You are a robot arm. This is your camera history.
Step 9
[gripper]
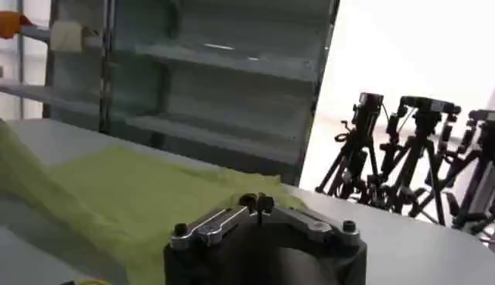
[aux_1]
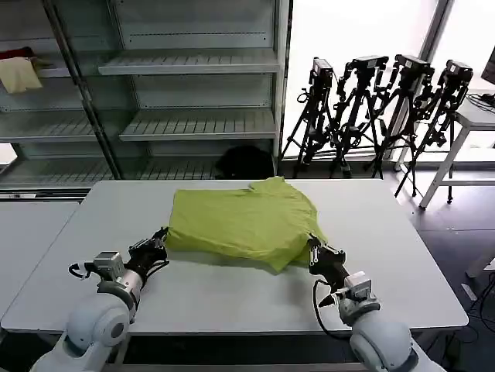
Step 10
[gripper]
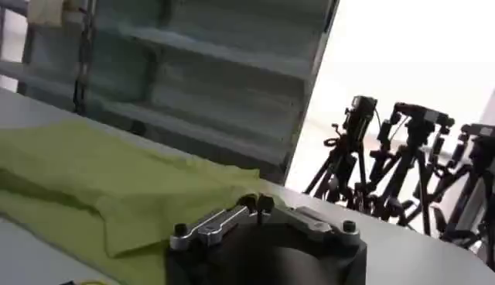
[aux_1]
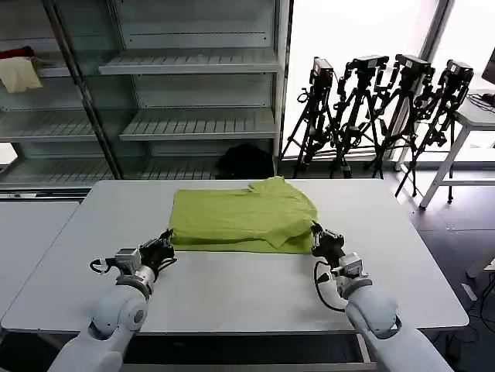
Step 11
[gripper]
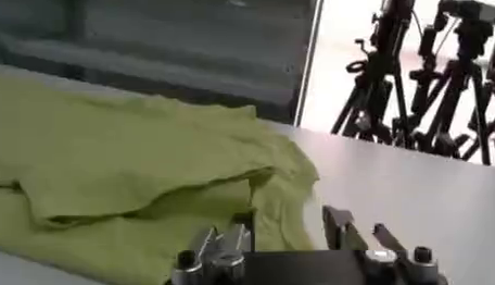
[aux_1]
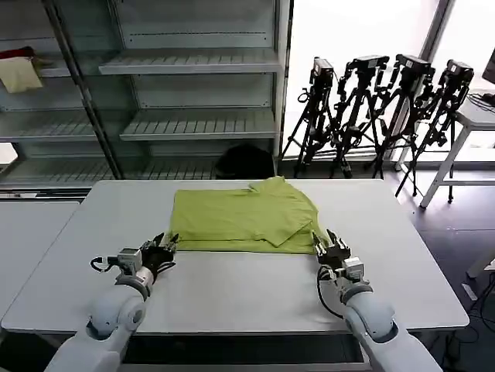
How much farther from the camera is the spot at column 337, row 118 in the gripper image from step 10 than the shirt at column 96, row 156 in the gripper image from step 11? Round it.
43 in.
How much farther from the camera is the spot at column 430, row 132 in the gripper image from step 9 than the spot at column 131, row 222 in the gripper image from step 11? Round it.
35 in.
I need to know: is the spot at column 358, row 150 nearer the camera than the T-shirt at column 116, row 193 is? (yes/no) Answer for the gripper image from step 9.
No.
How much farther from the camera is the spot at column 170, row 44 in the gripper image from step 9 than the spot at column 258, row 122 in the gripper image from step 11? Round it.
41 in.
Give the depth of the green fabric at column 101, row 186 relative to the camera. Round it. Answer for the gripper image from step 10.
13 in.
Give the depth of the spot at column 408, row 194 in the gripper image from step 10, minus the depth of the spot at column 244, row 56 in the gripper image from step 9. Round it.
-9 in.
